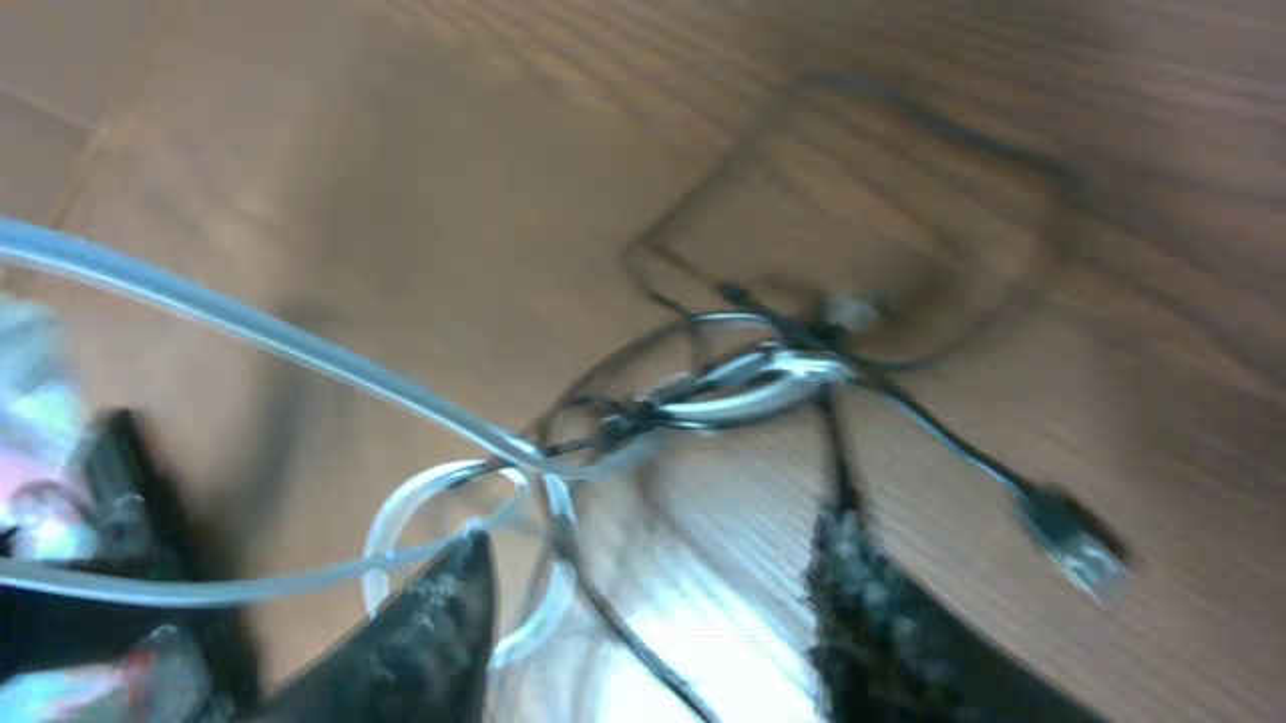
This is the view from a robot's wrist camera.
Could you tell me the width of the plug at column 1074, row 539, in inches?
0.7 inches

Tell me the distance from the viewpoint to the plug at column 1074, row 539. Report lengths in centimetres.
19.6 centimetres

